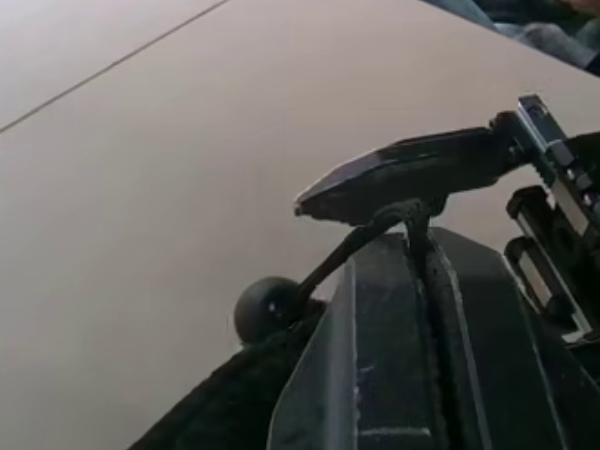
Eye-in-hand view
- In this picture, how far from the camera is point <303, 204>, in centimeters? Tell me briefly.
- The estimated depth of point <303, 204> from the camera is 19.1 cm.
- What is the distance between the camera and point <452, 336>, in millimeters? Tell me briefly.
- The estimated depth of point <452, 336> from the camera is 70 mm.
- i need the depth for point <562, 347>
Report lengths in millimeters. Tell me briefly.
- Point <562, 347> sits 71 mm from the camera.
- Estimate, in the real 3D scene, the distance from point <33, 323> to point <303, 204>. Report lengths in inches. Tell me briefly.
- Between point <33, 323> and point <303, 204>, the distance is 4.6 in.
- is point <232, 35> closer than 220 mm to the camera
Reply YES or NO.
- NO
